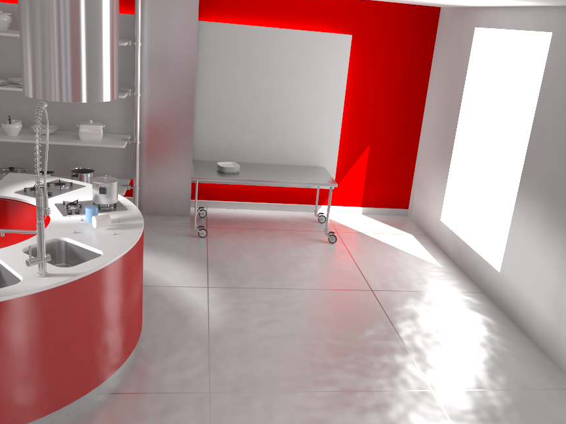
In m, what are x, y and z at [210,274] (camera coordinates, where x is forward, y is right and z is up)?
(5.41, -0.67, -0.58)

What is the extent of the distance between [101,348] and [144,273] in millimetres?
1818

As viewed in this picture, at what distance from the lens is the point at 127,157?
21.6 ft

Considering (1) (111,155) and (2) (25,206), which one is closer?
(2) (25,206)

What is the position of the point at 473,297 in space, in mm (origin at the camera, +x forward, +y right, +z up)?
(5409, 1778, -800)

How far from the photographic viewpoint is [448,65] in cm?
649

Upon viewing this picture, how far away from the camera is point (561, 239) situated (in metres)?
4.38

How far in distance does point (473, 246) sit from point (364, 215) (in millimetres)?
1849

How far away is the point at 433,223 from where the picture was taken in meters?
6.75

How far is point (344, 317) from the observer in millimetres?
4836

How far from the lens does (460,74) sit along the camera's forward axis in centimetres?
619

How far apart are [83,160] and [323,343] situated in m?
3.66

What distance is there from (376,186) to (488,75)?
198 cm

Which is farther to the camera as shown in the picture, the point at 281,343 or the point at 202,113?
the point at 202,113

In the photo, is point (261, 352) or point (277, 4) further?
point (277, 4)

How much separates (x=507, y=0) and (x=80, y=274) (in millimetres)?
3654

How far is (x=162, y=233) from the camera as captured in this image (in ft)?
20.5

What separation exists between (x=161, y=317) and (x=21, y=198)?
137 cm

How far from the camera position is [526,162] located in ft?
16.0

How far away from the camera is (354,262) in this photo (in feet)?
19.6

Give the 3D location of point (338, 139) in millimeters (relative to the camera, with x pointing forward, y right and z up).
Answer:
(6831, 649, 850)

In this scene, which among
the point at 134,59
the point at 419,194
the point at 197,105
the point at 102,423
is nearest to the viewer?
the point at 102,423

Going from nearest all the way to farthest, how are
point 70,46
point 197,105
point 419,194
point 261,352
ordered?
1. point 70,46
2. point 261,352
3. point 197,105
4. point 419,194
